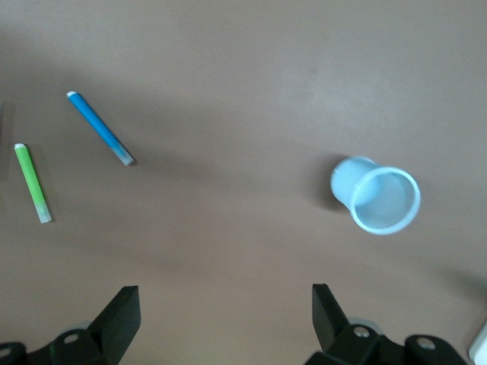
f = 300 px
Prompt: If the blue cup were dragged vertically to the bottom of the photo, would the bottom-right quarter contain it?
Response: yes

Prompt: Would a gripper starting at the left edge of the image have less or more risk of hitting the blue cup than one at the right edge?
Response: less

